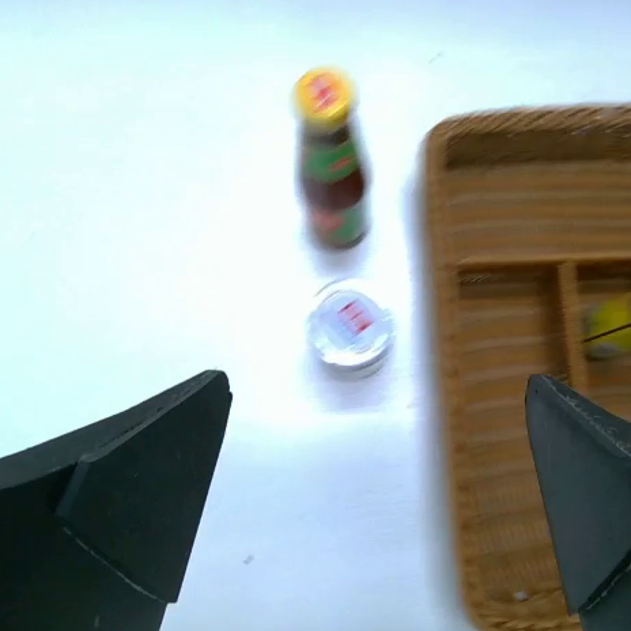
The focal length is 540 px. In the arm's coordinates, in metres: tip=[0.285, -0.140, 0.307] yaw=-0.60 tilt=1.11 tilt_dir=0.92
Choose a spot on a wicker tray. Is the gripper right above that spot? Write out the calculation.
Wicker tray: at (562, 210)
Going straight down, the gripper lands at: (355, 425)
Gap right in the image ≈ 0.183 m
Gap up in the image ≈ 0.192 m
Image right, in the arm's axes = (cos(yaw), sin(yaw)) = (cos(-0.60), sin(-0.60)) = (0.825, -0.565)
Image up, in the arm's axes = (-sin(yaw), cos(yaw)) = (0.565, 0.825)
Move = gap right × image right + gap up × image up = 0.183 × (0.825, -0.565) + 0.192 × (0.565, 0.825) = (0.259, 0.055) m
Goal = tip + move = (0.285, -0.140) + (0.259, 0.055) = (0.544, -0.085) m
Distance to move = √(0.259² + 0.055²) = 0.265 m
Lined up (within 0.02 m)? 0.265 ≥ 0.02, so no
